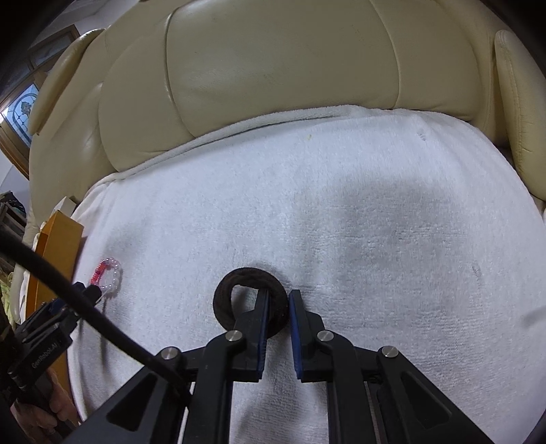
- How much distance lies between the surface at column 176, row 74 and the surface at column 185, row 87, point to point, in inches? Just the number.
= 1
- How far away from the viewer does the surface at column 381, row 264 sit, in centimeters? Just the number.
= 11
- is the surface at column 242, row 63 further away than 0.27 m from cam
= No
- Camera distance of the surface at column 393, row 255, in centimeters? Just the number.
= 11
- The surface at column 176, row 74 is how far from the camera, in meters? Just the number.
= 0.18
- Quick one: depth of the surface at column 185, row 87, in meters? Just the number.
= 0.19
